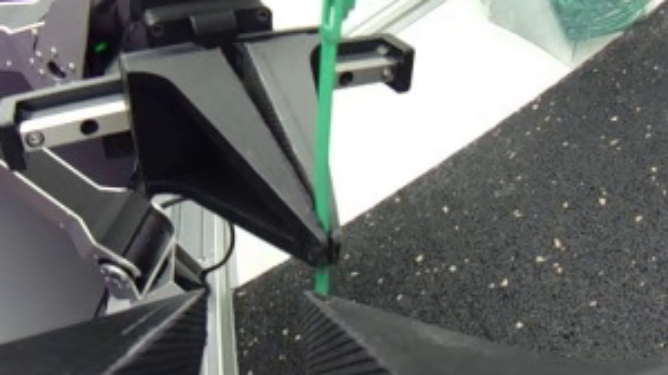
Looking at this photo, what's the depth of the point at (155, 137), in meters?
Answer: 0.156 m.
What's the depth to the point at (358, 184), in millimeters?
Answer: 559 mm.
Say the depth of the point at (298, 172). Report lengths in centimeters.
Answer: 13.1 cm.
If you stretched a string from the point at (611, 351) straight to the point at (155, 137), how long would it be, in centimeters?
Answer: 29.2 cm.
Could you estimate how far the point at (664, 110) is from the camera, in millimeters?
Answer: 371 mm.
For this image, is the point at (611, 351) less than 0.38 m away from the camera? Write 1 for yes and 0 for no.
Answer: 1
